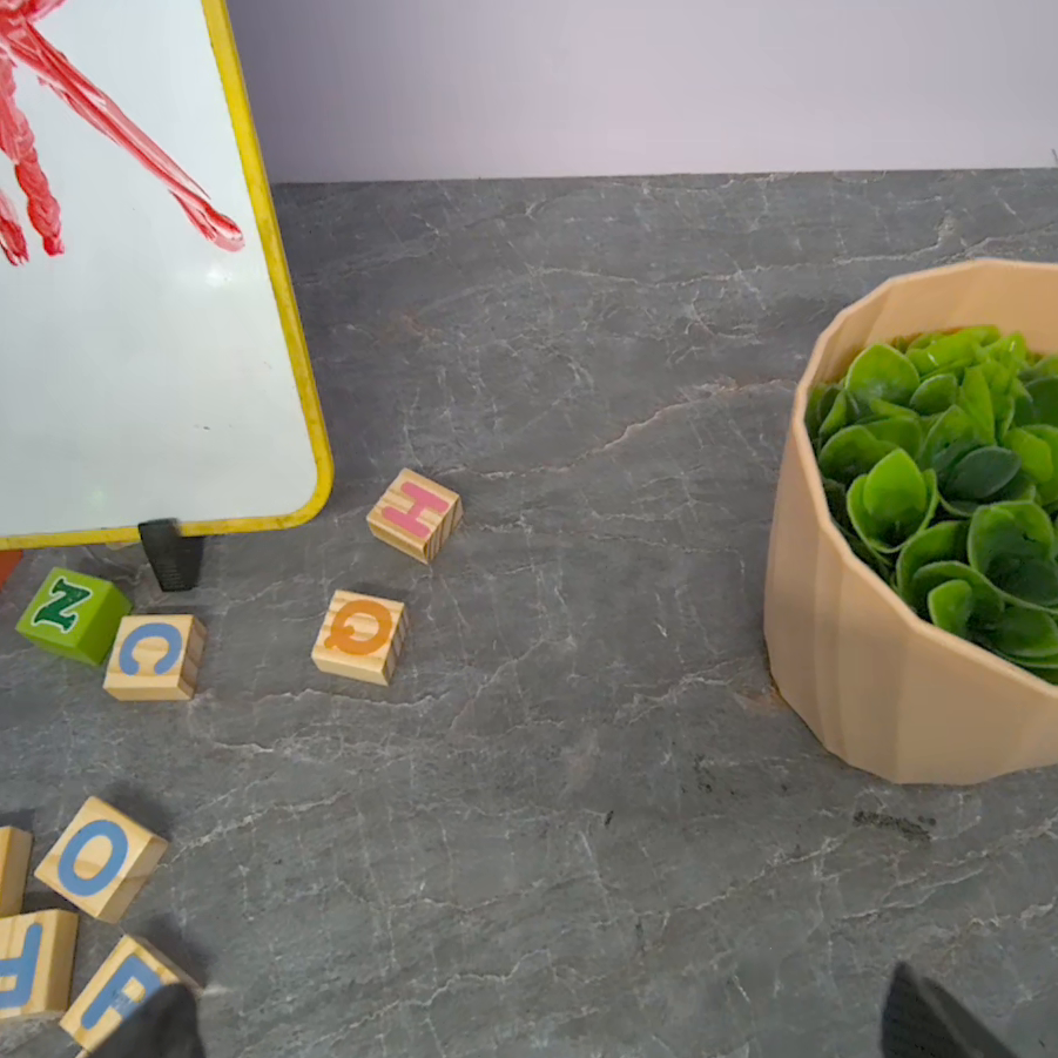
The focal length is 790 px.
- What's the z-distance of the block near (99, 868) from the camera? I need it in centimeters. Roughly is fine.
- approximately 28 cm
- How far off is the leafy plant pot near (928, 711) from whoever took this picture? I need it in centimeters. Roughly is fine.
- approximately 22 cm
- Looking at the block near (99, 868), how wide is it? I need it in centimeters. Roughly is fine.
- approximately 3 cm
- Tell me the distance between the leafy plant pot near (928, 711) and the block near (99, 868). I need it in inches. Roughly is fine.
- approximately 11 in
